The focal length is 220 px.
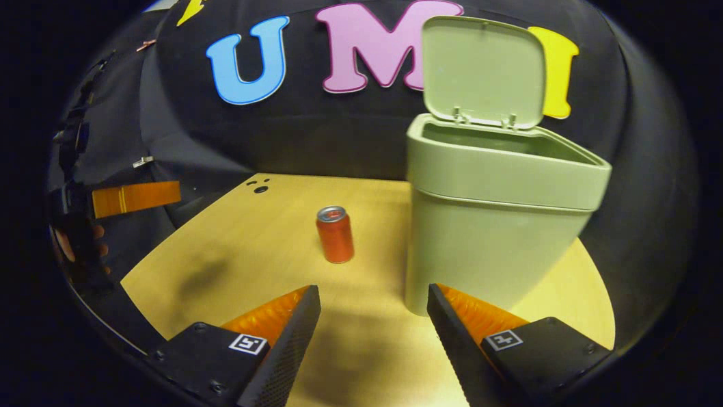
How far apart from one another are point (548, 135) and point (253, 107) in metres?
0.75

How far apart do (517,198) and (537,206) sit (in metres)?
0.02

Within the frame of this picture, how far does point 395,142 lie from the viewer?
59.1cm

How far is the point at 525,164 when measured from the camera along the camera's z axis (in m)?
0.12

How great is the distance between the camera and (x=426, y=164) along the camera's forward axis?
0.16 metres

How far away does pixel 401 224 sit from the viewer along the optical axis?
0.53 m

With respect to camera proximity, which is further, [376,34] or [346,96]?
[346,96]

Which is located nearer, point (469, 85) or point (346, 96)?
point (469, 85)

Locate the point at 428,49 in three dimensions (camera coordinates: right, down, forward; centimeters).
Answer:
(9.2, -24.4, 22.5)

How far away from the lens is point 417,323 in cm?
28.7

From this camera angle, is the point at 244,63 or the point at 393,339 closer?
the point at 393,339

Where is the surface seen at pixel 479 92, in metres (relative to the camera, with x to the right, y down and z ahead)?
(0.170, -0.183, 0.246)

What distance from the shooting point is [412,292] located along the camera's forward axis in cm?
27.6

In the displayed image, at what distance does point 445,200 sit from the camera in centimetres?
16.4

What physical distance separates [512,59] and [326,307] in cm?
53.3

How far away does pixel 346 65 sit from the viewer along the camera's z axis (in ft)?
1.44

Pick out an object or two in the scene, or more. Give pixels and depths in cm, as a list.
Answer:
- desktop (240,265): 41.5 cm
- garbage bin (486,231): 17.0 cm
- pop can (335,234): 38.8 cm

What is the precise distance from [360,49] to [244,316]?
1.883ft
